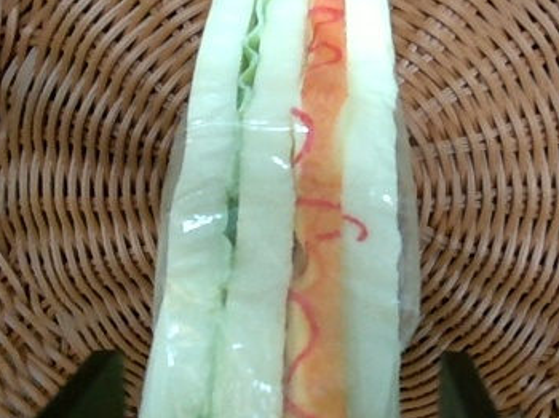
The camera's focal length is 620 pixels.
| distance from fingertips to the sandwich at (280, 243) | 5.3 cm |
